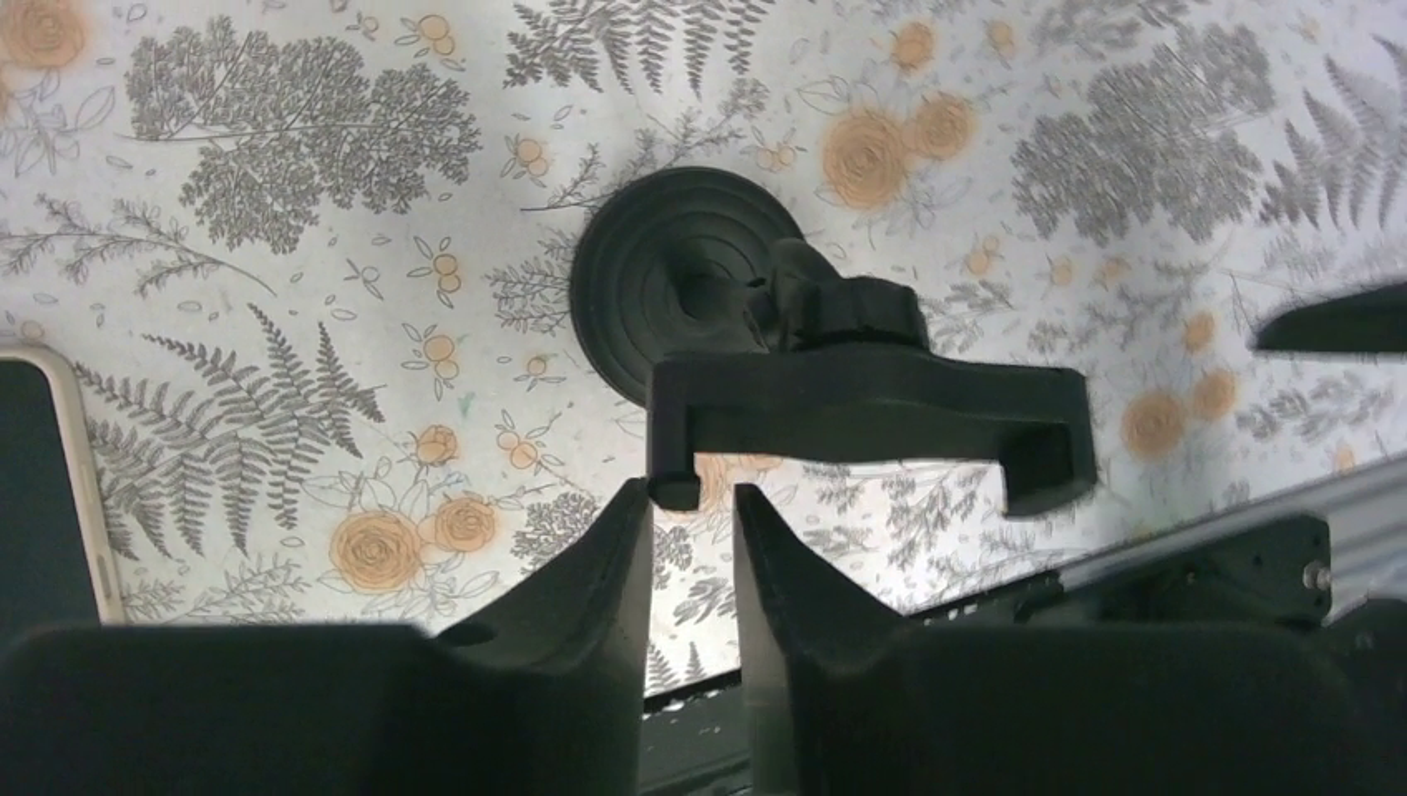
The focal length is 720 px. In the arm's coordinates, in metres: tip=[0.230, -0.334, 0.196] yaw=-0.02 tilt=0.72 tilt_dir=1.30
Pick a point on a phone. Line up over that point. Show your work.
Phone: pixel (55, 556)
Going straight down, the gripper lands at: (618, 378)
Gap right in the image ≈ -0.233 m
Gap up in the image ≈ -0.067 m
Image right, in the arm's axes = (cos(yaw), sin(yaw)) = (cos(-0.02), sin(-0.02)) = (1.000, -0.020)
Image up, in the arm's axes = (-sin(yaw), cos(yaw)) = (0.020, 1.000)
Move = gap right × image right + gap up × image up = -0.233 × (1.000, -0.020) + (-0.067) × (0.020, 1.000) = (-0.234, -0.062) m
Goal = tip + move = (0.230, -0.334) + (-0.234, -0.062) = (-0.004, -0.396) m
Length of the move = √((-0.234)² + (-0.062)²) = 0.242 m
Lined up to begin with (within 0.02 m)? 0.242 ≥ 0.02, so no
